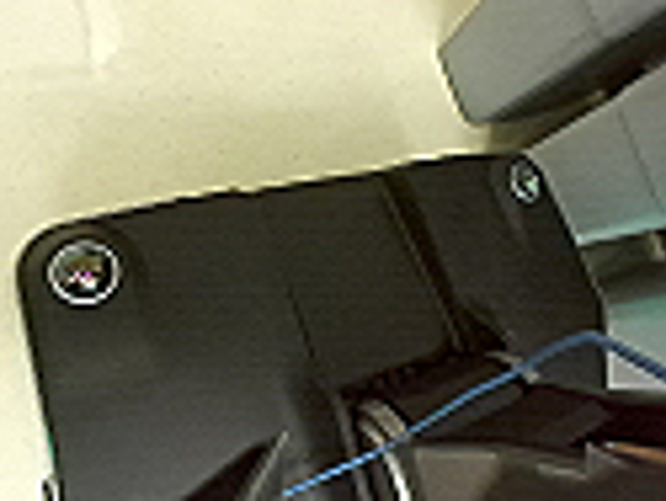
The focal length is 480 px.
Query: Tell me the distance from the viewpoint to the point at [173, 306]. Measure in centimeters. Just the number.
Result: 45.3
Query: Distance of the point at [114, 466] from the lens (centimeters)? Just the number.
Result: 40.9
Query: Need depth of the point at [71, 423] from the camera. Measure in centimeters. Just the number.
Result: 40.5
Query: what depth is the point at [194, 258] at
Measure in centimeters. Just the number.
Result: 47.1
Query: How far away from the viewer does the point at [157, 471] sit (centimeters)? Just the number.
Result: 41.7
